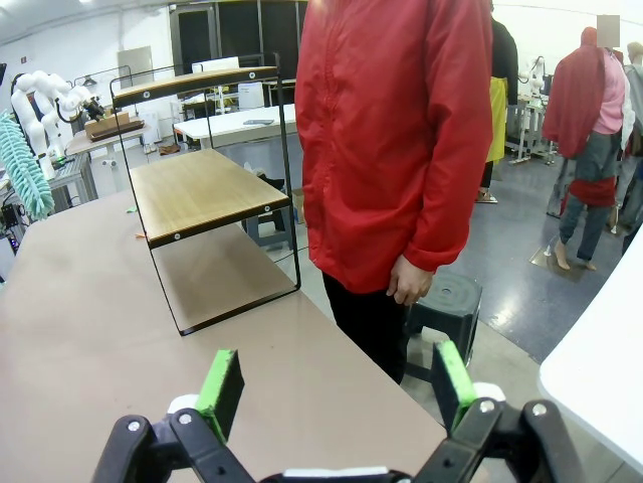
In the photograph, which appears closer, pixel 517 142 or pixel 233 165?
pixel 233 165

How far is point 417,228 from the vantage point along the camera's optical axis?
2.045ft

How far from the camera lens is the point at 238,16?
6571mm

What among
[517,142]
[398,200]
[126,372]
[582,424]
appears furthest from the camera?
[517,142]

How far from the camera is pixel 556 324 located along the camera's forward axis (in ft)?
5.120

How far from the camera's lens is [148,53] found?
5287 millimetres

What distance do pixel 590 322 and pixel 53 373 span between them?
0.850 m

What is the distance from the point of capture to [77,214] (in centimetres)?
94.1

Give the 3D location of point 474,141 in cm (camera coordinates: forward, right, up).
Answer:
(51.5, 23.9, 17.1)

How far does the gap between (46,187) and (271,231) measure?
203.1 centimetres

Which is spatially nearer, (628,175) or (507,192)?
(628,175)

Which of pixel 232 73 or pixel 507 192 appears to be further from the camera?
pixel 507 192

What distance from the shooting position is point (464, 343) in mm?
1236

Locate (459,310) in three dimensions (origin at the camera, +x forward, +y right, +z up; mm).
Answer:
(1187, 478, -208)

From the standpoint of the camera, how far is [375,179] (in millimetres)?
642

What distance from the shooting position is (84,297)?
0.586 meters

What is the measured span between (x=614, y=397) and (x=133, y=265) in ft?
2.846

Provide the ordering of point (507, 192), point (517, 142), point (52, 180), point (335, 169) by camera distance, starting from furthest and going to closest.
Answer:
point (517, 142) > point (507, 192) > point (52, 180) > point (335, 169)

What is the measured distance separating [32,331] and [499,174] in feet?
13.115

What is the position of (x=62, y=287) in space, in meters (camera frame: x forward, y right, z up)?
(0.612, -0.539, -0.076)

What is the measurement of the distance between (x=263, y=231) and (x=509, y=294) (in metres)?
1.644

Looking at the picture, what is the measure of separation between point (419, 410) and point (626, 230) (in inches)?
124.35

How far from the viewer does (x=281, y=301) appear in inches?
22.39
